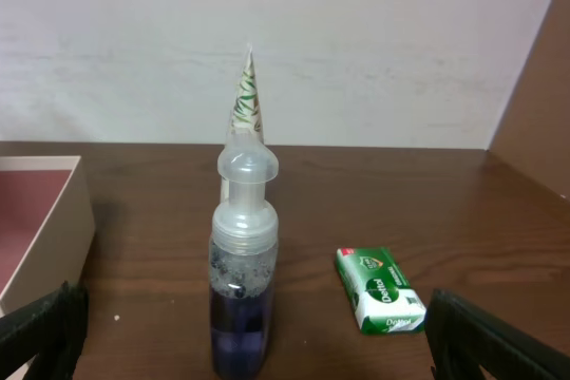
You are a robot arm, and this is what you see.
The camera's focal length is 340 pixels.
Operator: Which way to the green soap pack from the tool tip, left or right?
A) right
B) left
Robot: A
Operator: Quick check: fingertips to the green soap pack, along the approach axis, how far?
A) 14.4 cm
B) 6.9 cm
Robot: A
